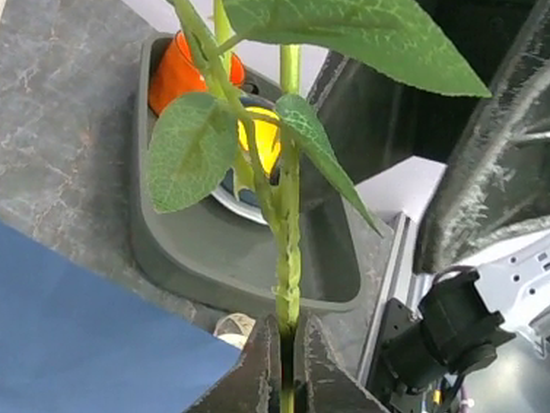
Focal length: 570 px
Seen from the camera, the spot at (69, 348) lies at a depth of 424 millimetres.
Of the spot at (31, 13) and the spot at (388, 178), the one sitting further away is the spot at (388, 178).
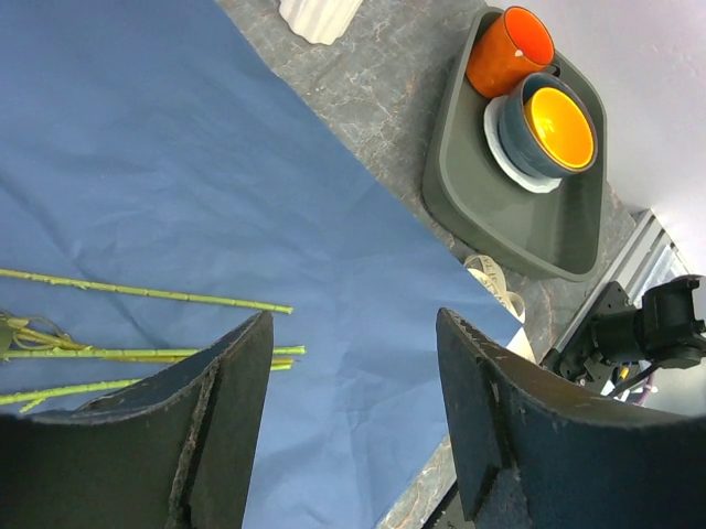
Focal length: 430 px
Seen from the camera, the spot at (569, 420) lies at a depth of 57 millimetres.
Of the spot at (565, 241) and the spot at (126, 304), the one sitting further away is the spot at (565, 241).
